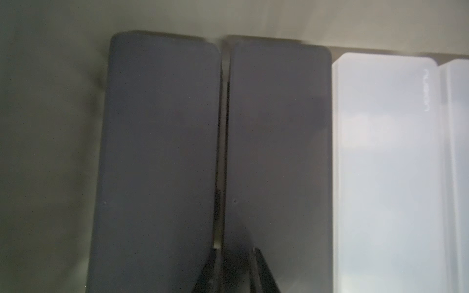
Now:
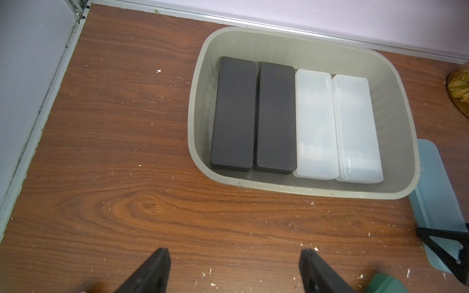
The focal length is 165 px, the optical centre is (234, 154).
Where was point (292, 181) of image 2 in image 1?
out of view
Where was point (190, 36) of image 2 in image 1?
out of view
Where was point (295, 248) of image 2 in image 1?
out of view
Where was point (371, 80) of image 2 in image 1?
out of view
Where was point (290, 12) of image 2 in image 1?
out of view
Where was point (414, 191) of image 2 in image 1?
out of view
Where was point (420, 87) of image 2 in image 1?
out of view
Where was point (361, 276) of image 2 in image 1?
out of view
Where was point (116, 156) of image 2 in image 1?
out of view
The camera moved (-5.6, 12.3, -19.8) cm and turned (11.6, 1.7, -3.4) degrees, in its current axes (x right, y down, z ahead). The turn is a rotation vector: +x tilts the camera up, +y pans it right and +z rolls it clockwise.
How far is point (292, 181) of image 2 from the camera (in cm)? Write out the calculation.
In image 1: out of view, so can't triangulate
Depth by eye ≈ 28.2 cm
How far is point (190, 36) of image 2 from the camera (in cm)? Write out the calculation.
In image 1: out of view, so can't triangulate
Depth by eye ≈ 36.0 cm
